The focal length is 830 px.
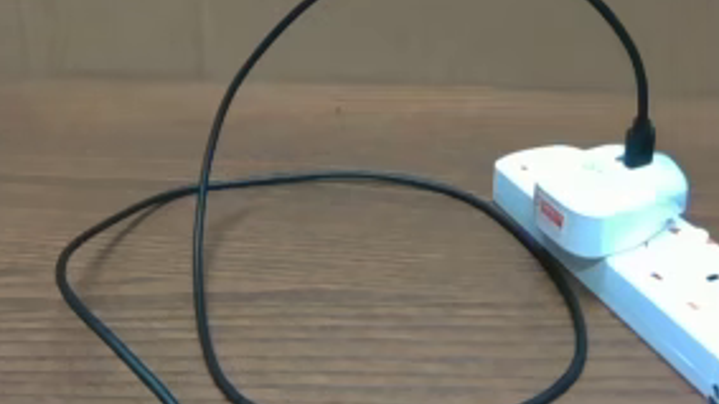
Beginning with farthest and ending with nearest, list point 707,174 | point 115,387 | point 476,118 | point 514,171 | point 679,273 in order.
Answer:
point 476,118 > point 707,174 > point 514,171 > point 679,273 > point 115,387

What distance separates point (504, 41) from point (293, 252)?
0.265 m

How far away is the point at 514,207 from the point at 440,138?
0.108 m

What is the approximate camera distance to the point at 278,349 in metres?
0.381

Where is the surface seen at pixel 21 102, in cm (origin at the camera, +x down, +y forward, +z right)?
(-7.5, 60.6, -25.5)

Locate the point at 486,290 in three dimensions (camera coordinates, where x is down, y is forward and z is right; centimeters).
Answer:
(4.3, 41.8, 6.2)

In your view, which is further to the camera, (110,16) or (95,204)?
(110,16)

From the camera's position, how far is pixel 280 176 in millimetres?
512

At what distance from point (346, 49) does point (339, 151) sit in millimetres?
117

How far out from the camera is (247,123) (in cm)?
57.7

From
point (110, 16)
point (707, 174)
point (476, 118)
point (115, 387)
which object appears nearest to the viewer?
point (115, 387)

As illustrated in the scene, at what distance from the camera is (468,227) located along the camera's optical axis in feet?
1.534

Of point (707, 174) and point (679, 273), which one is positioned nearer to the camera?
point (679, 273)

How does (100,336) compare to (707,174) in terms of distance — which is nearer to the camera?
(100,336)

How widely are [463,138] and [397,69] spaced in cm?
10.2

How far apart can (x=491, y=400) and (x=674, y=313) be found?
8.8 centimetres

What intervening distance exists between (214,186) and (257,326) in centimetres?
13.4

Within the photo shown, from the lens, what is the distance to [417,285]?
42.2 cm

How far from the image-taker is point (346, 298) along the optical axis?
41.4cm

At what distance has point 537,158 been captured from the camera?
1.566ft

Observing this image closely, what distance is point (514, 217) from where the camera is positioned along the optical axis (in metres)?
0.469

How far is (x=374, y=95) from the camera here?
62.0cm

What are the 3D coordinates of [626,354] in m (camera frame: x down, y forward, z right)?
(0.067, 0.380, 0.118)
